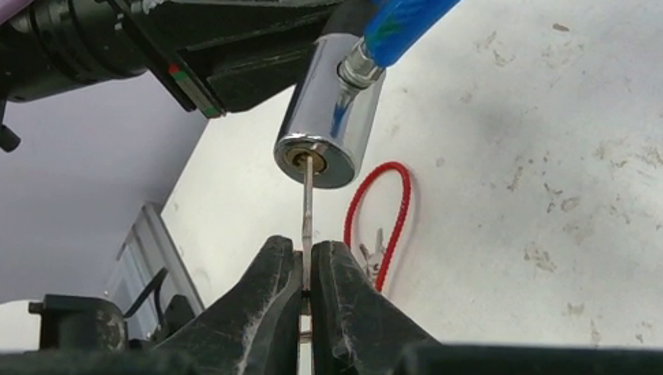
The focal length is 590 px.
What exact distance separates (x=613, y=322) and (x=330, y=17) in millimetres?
198

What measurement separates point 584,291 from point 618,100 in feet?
0.336

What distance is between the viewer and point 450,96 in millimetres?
408

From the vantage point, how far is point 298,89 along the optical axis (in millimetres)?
172

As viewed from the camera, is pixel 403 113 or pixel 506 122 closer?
pixel 506 122

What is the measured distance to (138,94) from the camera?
69.7 cm

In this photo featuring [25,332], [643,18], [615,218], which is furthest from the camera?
[25,332]

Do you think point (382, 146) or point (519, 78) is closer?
point (519, 78)

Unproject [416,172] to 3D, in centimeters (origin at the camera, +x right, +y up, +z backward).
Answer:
(5.8, 1.0, -41.0)

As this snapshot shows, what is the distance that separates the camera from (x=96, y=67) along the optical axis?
0.859 ft

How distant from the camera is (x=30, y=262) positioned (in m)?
0.724

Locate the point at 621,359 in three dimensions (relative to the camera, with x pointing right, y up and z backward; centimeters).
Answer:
(1.7, -1.0, -3.5)

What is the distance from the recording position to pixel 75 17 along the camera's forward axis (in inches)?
9.69

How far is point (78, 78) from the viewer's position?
27.2 cm

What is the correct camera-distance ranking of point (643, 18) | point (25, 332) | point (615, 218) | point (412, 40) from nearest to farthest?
point (412, 40) < point (615, 218) < point (643, 18) < point (25, 332)

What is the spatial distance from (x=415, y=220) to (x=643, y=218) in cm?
14.6

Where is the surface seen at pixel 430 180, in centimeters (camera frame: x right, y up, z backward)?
(6.6, 0.5, -39.8)

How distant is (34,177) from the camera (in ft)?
2.234

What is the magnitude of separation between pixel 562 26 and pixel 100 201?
1.902 ft

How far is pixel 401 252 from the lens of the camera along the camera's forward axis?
1.305ft

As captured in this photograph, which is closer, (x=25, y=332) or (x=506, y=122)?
(x=506, y=122)

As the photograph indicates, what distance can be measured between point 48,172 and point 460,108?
509 mm

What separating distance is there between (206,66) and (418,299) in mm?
214
